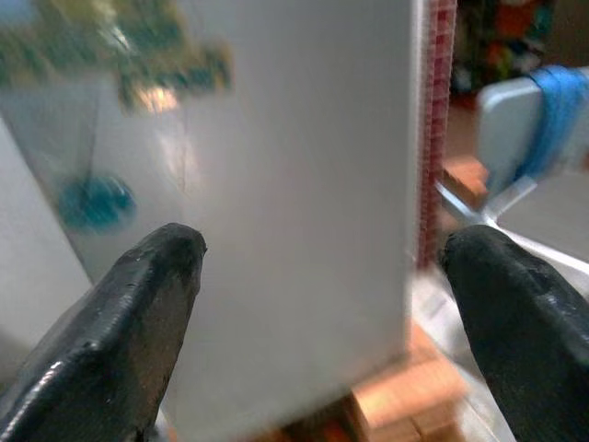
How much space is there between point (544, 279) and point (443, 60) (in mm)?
960

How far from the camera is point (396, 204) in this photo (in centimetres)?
54.5

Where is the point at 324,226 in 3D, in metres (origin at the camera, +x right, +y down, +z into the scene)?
(0.043, 0.013, 0.509)

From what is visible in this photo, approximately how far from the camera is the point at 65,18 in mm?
296

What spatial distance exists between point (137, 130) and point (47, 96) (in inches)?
2.98

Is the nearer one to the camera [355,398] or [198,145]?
[198,145]

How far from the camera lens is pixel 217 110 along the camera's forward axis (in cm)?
37.7

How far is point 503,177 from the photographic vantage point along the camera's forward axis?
2.986 feet

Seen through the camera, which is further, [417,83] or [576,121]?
[576,121]

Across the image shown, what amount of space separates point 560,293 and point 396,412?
75.4 centimetres

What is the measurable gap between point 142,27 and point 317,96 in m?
0.187

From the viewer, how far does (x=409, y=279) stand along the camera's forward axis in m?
0.654

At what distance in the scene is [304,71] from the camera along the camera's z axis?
0.394 metres

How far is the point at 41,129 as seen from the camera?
1.075 feet

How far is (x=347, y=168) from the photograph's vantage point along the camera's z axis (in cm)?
47.8

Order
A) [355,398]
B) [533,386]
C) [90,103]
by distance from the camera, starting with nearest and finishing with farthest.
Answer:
[533,386] → [90,103] → [355,398]

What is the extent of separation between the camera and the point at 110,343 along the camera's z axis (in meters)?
0.057

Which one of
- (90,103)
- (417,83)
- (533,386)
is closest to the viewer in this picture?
(533,386)

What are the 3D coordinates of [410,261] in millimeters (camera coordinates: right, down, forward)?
(200, 77, 627)

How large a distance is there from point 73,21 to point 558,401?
0.377 m

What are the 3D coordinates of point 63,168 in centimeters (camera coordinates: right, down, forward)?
(-21.8, -4.5, 35.0)

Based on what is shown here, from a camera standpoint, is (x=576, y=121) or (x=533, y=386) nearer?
(x=533, y=386)

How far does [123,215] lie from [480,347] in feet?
1.250
